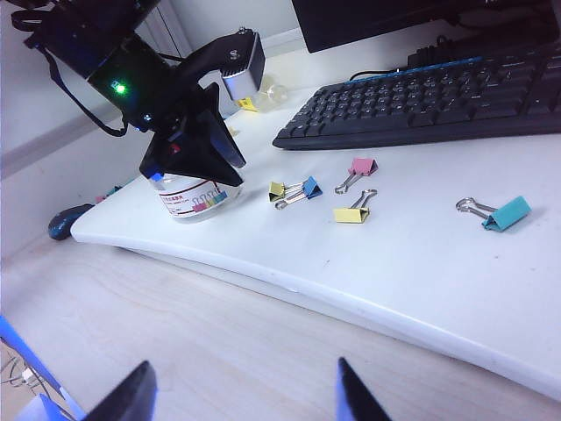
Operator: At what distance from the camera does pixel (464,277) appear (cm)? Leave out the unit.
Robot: 23.9
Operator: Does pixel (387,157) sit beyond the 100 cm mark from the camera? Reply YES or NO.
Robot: NO
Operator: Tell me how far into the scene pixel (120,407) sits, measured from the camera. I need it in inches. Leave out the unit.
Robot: 3.2
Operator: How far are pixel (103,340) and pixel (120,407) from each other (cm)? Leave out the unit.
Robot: 38.8
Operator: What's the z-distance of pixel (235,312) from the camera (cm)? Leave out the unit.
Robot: 38.3
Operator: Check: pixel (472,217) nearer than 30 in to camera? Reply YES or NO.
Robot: YES
